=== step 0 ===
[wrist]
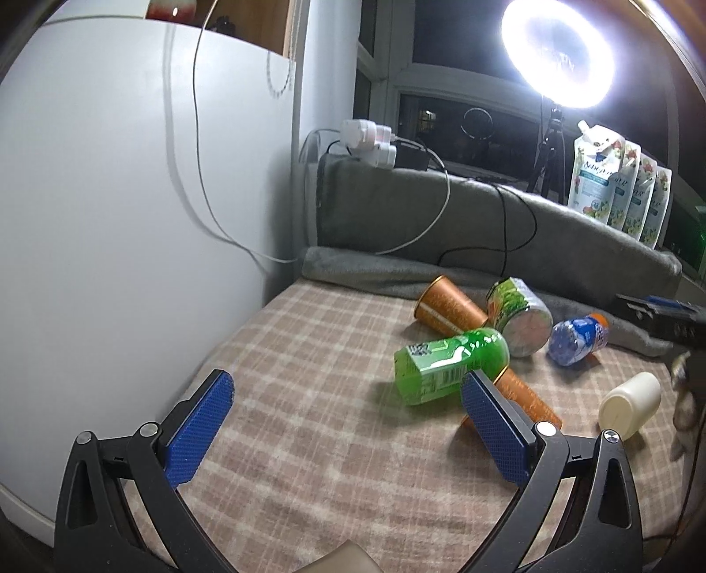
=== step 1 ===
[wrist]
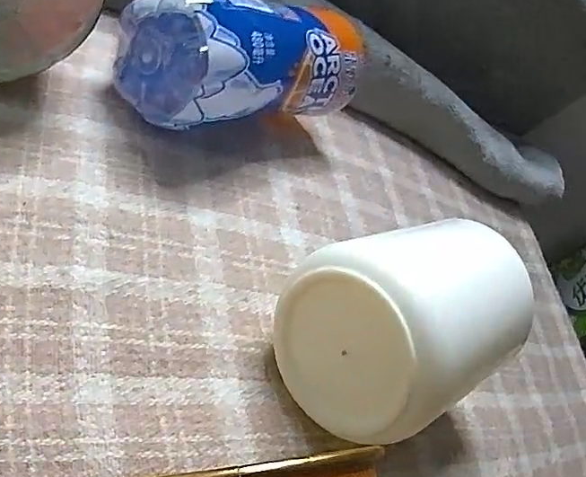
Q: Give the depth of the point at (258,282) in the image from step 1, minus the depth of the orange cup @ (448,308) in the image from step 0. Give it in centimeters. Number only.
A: -9.9
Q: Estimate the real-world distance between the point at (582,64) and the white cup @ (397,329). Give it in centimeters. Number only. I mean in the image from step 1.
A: 42.0
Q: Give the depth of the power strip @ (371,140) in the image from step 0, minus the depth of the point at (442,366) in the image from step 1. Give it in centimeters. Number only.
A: 21.2
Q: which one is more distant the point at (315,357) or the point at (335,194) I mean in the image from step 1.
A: point at (335,194)
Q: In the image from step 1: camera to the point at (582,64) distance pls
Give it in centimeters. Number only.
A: 44.6
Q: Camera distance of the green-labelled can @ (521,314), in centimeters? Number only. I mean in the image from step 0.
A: 28.8
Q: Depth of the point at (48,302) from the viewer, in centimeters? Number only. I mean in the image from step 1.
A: 16.1
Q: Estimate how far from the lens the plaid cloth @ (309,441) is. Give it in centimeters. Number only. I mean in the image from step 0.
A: 21.3
